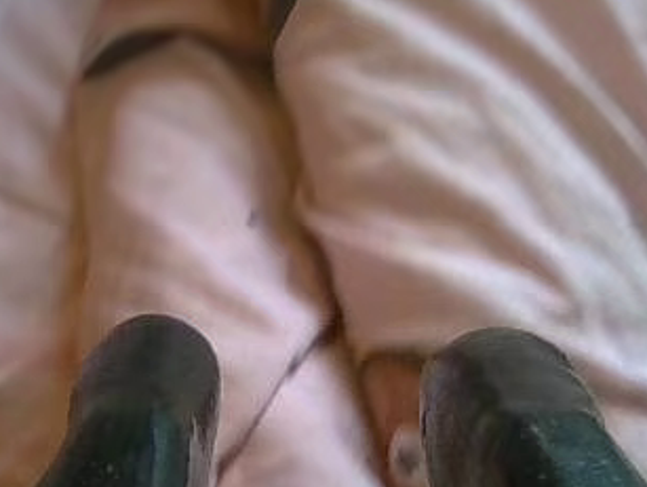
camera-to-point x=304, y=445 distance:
17.8 cm.
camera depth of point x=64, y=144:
25.7 cm.
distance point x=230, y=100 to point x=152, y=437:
18.4 cm.
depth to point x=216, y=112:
24.0 cm.
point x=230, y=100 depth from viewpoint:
24.3 cm.
